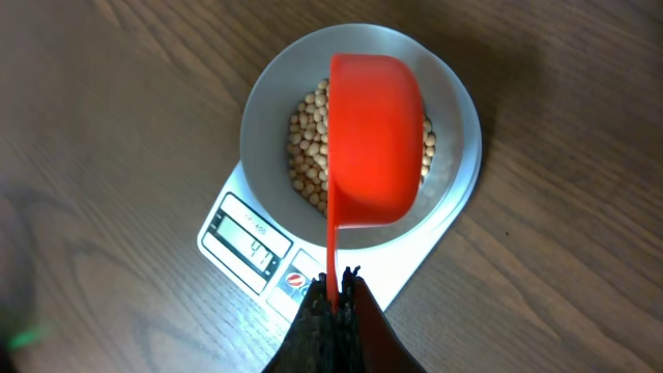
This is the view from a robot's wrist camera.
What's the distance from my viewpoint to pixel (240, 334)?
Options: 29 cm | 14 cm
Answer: 29 cm
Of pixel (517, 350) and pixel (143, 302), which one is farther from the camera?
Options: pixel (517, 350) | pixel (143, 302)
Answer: pixel (143, 302)
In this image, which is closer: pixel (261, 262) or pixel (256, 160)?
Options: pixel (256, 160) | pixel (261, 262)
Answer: pixel (256, 160)
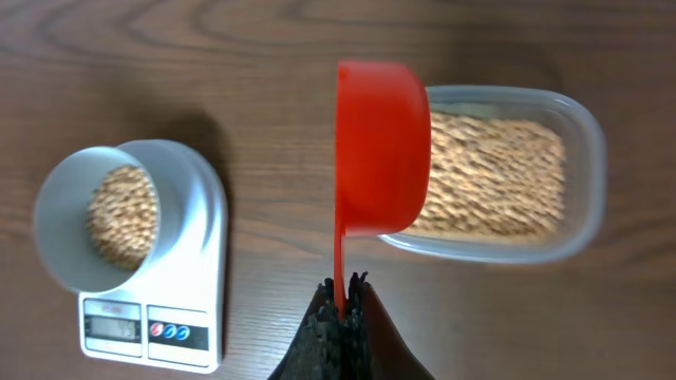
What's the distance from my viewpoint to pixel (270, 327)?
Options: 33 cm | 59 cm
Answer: 33 cm
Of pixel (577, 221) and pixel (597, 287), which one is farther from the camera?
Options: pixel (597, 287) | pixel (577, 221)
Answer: pixel (597, 287)
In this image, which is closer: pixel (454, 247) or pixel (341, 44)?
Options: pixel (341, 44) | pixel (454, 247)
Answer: pixel (454, 247)
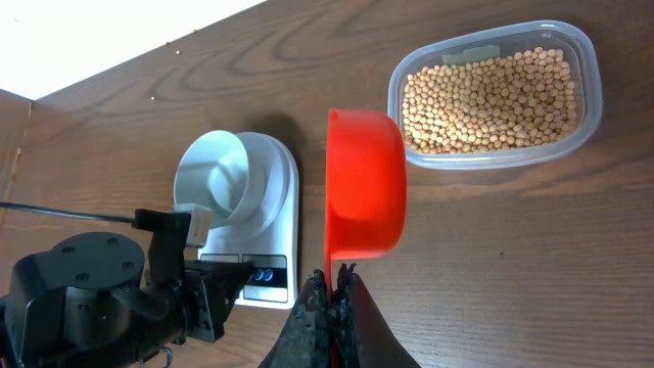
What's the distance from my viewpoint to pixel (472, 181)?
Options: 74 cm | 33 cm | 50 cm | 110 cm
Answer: 33 cm
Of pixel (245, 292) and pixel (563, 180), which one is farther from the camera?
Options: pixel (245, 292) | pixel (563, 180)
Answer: pixel (245, 292)
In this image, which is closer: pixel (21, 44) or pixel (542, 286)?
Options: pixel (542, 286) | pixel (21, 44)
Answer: pixel (542, 286)
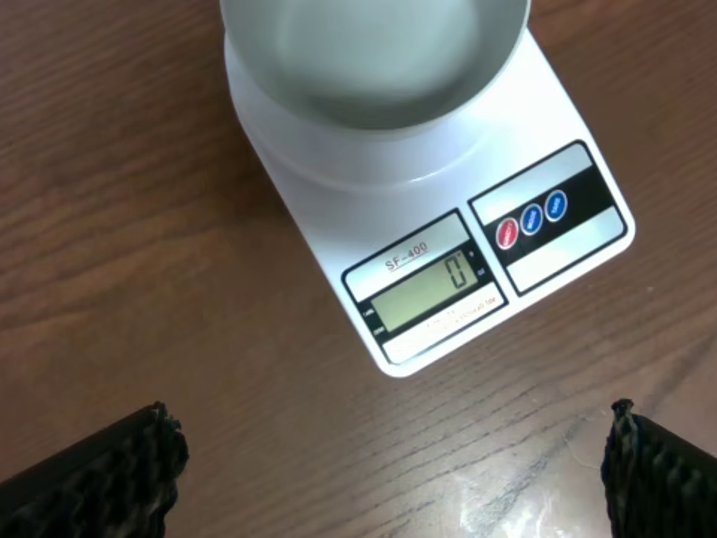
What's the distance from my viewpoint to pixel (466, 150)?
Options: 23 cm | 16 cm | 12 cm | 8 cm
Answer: 23 cm
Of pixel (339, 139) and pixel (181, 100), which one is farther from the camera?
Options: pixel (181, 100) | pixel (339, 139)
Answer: pixel (181, 100)
